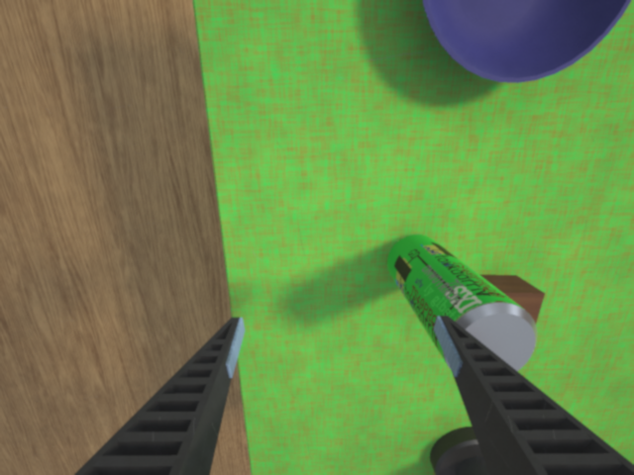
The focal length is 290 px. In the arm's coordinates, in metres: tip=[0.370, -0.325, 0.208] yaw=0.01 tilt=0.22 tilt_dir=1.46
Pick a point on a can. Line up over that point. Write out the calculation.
Can: at (460, 299)
Where the gripper would land: (324, 234)
Offset right in the image ~ 0.073 m
Offset up in the image ~ -0.004 m
Image right, in the arm's axes = (cos(yaw), sin(yaw)) = (cos(0.01), sin(0.01)) = (1.000, 0.010)
Image up, in the arm's axes = (-sin(yaw), cos(yaw)) = (-0.010, 1.000)
Move = offset right * image right + offset up * image up = 0.073 * (1.000, 0.010) + (-0.004) * (-0.010, 1.000) = (0.073, -0.003) m
New position = tip + move = (0.370, -0.325) + (0.073, -0.003) = (0.443, -0.328) m
Length of the move = sqrt(0.073**2 + (-0.003)**2) = 0.073 m
Lined up already (within 0.02 m)? 0.073 >= 0.02, so no
